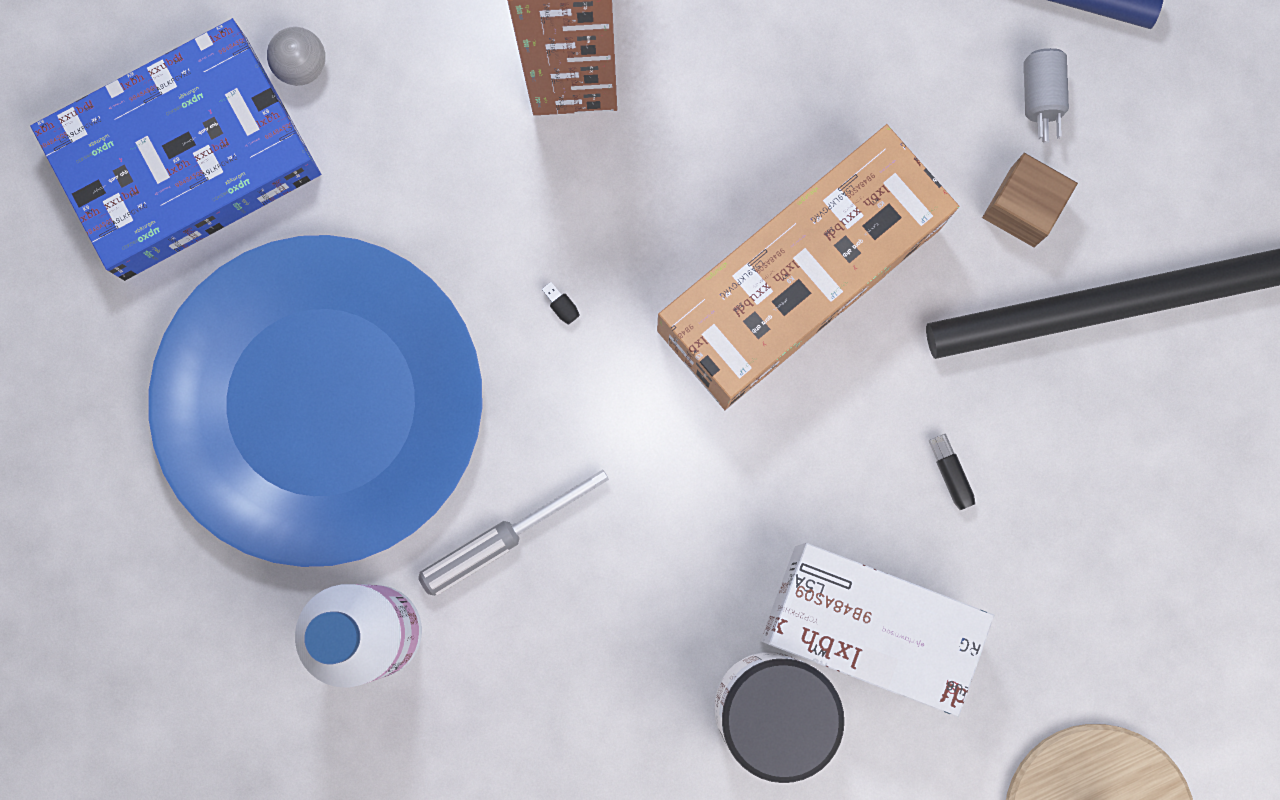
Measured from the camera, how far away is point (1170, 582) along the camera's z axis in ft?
3.534

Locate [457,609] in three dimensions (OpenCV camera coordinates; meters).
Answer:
(-0.123, 0.141, 1.075)

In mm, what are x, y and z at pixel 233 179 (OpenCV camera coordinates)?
(-272, -148, 1069)

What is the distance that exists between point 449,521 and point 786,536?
22.9cm

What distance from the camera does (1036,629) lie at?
1.073 meters

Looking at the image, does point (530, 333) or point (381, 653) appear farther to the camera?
point (530, 333)

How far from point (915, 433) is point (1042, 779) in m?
0.242

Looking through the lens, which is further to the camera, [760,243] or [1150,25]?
[1150,25]

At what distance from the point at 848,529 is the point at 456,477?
0.875 feet

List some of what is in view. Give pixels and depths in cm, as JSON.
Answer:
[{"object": "screwdriver", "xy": [494, 542], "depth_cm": 106.1}, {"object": "plate", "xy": [315, 400], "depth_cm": 108.8}]

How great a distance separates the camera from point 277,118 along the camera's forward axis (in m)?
1.074

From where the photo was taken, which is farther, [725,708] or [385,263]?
[385,263]

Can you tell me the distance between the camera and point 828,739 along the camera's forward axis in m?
0.957

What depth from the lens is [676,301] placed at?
102.8 centimetres

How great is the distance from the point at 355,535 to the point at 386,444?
0.066 metres

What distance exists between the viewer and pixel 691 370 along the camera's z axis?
1088 millimetres

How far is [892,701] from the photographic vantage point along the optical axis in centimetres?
106.8

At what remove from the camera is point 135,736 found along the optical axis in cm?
106.5
